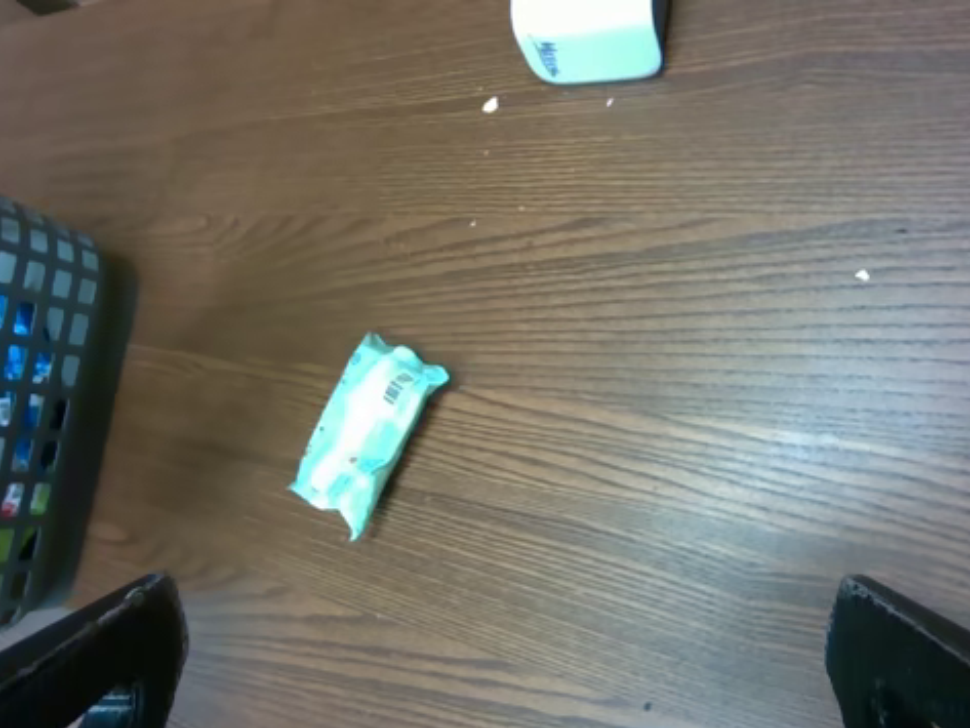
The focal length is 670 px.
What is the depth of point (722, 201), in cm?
39.6
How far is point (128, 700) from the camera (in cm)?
8.3
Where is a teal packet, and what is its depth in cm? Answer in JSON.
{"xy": [388, 386], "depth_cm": 44.2}
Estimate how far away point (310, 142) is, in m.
0.557
